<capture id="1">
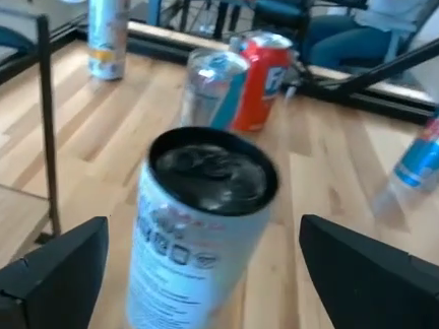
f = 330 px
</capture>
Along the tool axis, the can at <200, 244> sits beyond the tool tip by 8 millimetres.
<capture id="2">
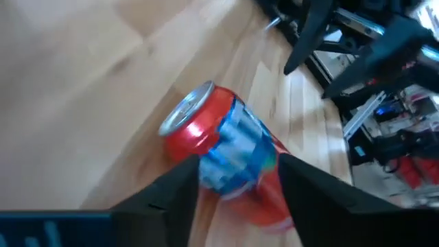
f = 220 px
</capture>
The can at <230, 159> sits 30 millimetres from the gripper's fingertips.
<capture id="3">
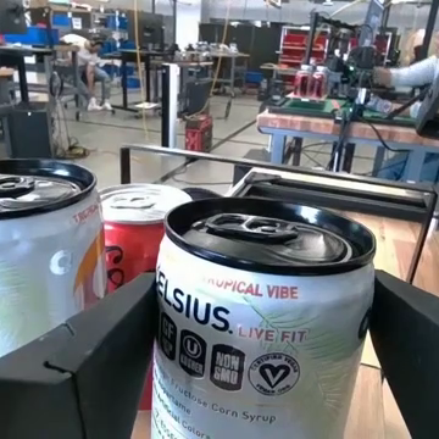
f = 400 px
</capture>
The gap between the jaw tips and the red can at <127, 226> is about 97 millimetres.
